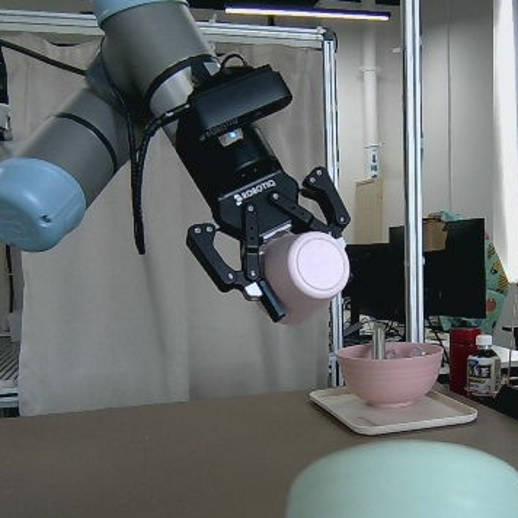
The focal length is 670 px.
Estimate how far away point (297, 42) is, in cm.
190.1
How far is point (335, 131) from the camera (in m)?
1.94
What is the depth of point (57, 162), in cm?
59.6
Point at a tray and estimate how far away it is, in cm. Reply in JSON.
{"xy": [435, 409], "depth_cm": 115.9}
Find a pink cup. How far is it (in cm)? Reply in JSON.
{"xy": [307, 267], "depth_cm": 55.6}
